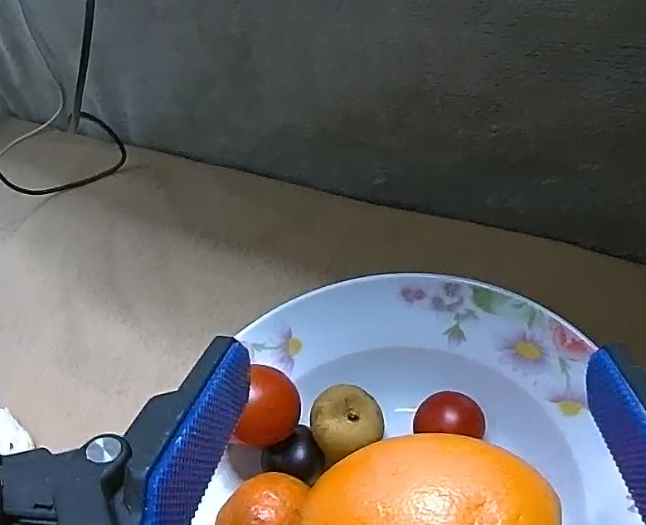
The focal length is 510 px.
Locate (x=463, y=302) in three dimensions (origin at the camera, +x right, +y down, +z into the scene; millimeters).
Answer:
(50, 15, 177)

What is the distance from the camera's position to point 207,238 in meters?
0.277

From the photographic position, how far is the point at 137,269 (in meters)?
0.283

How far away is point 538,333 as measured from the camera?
0.525ft

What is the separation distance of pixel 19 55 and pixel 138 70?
0.574 feet

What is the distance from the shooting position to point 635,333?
17.1cm

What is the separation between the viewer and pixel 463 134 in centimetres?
17.8

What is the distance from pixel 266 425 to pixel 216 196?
16.3 cm

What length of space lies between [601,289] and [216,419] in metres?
0.161

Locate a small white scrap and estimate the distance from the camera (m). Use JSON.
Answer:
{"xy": [6, 425], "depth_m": 0.231}

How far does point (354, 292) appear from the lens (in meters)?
0.194

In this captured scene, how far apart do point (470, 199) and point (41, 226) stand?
309 mm

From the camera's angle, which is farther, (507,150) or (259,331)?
(259,331)

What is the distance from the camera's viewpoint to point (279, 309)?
0.199 metres

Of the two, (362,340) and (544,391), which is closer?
(544,391)

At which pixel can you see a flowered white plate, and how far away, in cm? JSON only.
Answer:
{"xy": [395, 307], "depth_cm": 18.9}

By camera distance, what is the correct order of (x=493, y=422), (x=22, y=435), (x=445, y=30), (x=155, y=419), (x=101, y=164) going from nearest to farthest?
(x=155, y=419), (x=445, y=30), (x=493, y=422), (x=22, y=435), (x=101, y=164)

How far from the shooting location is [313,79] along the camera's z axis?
0.641 ft

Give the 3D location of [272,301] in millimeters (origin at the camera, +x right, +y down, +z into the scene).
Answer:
(-24, 18, 240)
